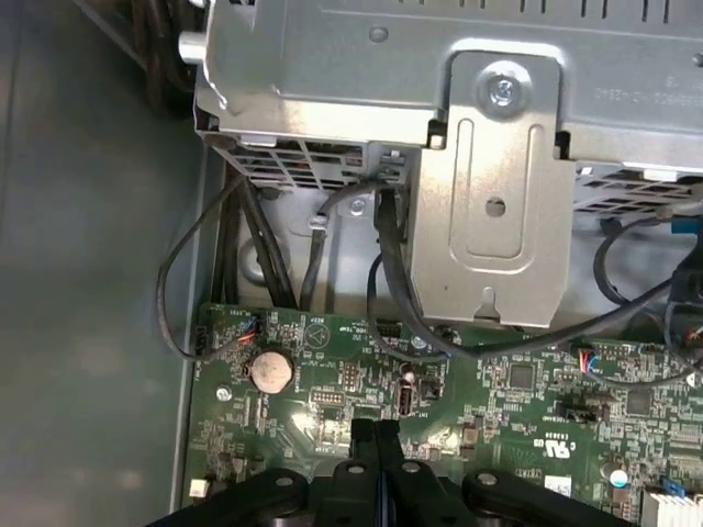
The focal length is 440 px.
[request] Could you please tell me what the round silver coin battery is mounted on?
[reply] On the green circuit board
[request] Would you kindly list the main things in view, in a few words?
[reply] Circuit board, metal housing, cables, coin battery, black gripper
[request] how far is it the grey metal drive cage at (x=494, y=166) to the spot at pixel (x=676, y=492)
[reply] 7.4 in
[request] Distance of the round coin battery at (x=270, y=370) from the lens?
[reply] 8.3 in
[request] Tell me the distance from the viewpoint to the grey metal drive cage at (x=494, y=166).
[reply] 5.3 in
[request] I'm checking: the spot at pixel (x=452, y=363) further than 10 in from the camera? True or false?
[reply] false
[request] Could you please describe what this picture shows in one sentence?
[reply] A black gripper reaches over the inside of an electronic device, where a green circuit board sits beside a grey metal housing with dark cables running between them.
